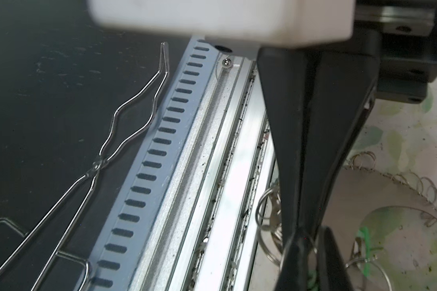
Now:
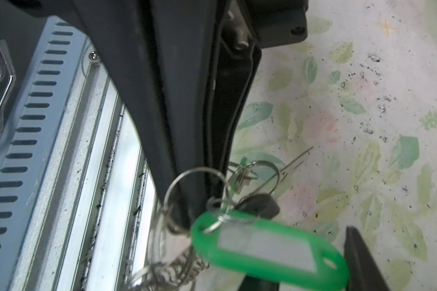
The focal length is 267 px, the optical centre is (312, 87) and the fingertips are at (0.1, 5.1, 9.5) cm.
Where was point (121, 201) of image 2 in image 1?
[233, 202]
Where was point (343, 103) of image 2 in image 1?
out of view
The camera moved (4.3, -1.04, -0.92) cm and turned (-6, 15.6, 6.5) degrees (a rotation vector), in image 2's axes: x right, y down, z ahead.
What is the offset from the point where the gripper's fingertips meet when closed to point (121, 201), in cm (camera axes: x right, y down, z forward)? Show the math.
Match in image 1: (233, 202)
Lens distortion: small
With the camera's turn undone = (233, 202) rotated by (6, -15.6, -6.5) degrees = (164, 195)
Shift in x = 164 - 121 = 43 px
Pixels from centre = 164 - 312 = -148 px
Depth = (focal length * move right - pixels from centre * move ahead) / shift = (267 * 4.3 - (-148) * (-0.92)) / 43 = (1148.1 - 136.16) / 43 = 1011.94 / 43 = 23.5 cm
Right of the camera ≈ -16.9 cm
Down from the camera ≈ 9.3 cm
Offset = (right, down, depth) - fingertips = (-16.9, 9.3, 23.5) - (0.1, 5.1, 9.5) = (-17.0, 4.2, 14.0) cm
Between the fingers? no
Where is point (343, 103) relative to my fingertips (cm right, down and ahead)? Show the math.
Match in image 1: out of view, so can't triangulate
Depth by eye ≈ 32.2 cm
Right of the camera = (x - centre x) * depth / focal length = (343 - 312) * 32.2 / 267 = 3.7 cm
Down from the camera = (y - centre y) * depth / focal length = (103 - 87) * 32.2 / 267 = 1.9 cm
Offset = (right, down, depth) - fingertips = (3.7, 1.9, 32.2) - (0.1, 5.1, 9.5) = (3.6, -3.2, 22.7) cm
Between the fingers? no
